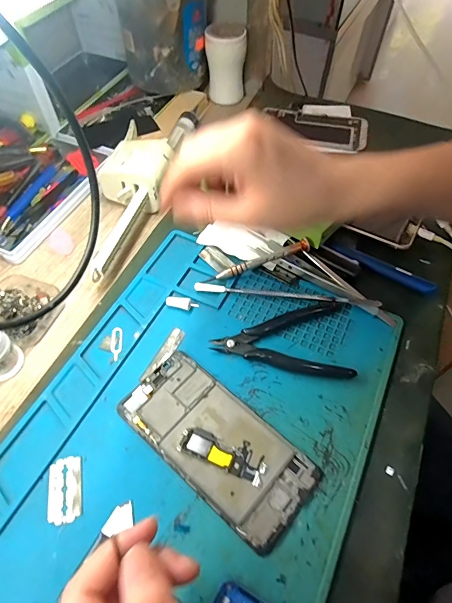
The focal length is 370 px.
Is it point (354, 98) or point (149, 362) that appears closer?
point (149, 362)

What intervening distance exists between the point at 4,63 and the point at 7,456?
416 millimetres

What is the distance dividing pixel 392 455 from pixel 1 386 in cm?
31.9

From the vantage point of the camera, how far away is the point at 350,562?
23.9 centimetres

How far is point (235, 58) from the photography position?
50.8 cm

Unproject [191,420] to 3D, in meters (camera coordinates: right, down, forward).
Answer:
(-0.027, 0.093, 0.286)

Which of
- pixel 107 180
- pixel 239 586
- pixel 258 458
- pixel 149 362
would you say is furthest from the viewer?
pixel 107 180

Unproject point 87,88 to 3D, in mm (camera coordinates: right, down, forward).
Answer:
(-230, -352, 643)

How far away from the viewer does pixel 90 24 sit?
572 mm

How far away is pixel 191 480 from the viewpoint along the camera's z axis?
261mm

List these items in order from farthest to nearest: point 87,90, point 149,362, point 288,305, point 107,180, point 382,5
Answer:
point 382,5, point 87,90, point 107,180, point 288,305, point 149,362

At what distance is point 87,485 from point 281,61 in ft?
1.80

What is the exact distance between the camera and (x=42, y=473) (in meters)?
0.27

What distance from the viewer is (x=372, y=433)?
11.16 inches

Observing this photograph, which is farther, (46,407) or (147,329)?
(147,329)

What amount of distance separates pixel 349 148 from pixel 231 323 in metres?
0.31

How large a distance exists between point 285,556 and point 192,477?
0.08 metres

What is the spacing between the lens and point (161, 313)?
34.4cm

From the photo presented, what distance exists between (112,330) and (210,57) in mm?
398

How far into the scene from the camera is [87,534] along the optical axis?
9.59 inches

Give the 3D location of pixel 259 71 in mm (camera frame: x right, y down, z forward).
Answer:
(48, -322, 541)

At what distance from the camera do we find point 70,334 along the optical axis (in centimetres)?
33.9

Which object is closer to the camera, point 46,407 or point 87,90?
point 46,407
